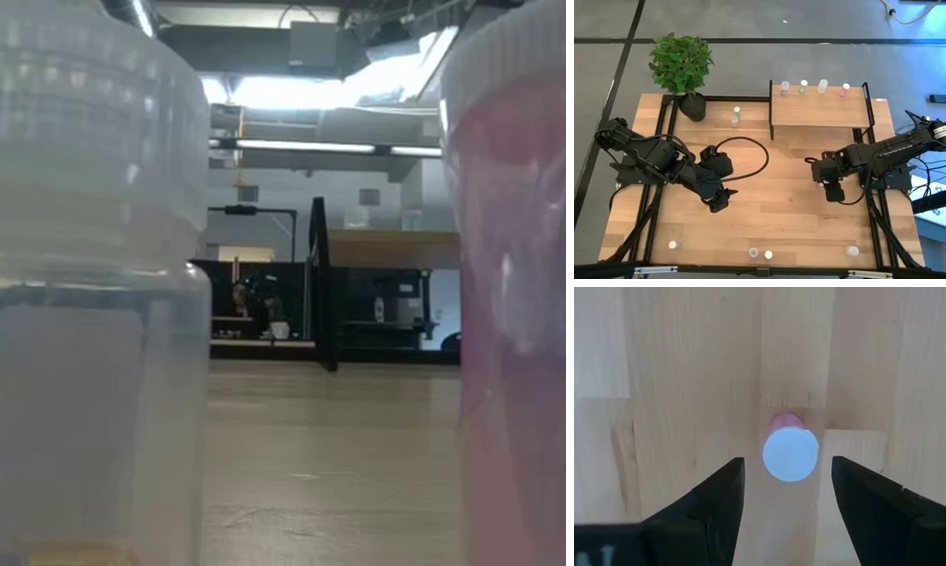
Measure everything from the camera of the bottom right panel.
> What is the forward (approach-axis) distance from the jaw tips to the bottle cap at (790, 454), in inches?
about 0.5 inches
